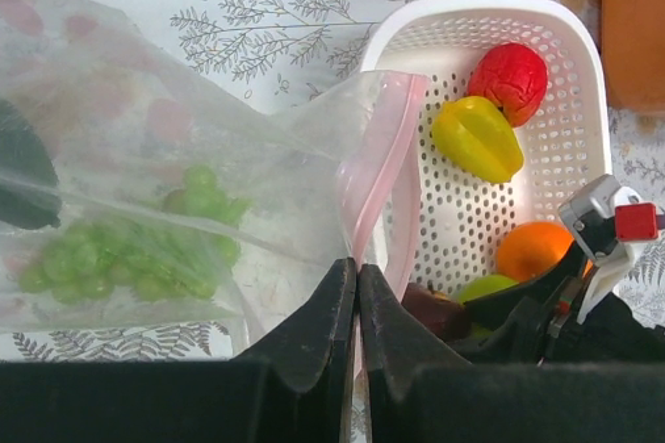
In the camera view, does sliding the red fruit located at (510, 75) toward the dark green avocado mean moving it left or right?
Answer:
Left.
Which thirds line could the red fruit located at (510, 75) reach without crossing the centre of the frame: left or right?
Answer:
Right.
If this photo were converted to a disparity image with closer points shown lighter, which would be darker, the red fruit located at (510, 75) or the dark green avocado?
Answer:
The red fruit.
Of the red fruit located at (510, 75) and the dark green avocado, is the dark green avocado the one that isn't nearer the camera?
Answer:
No.
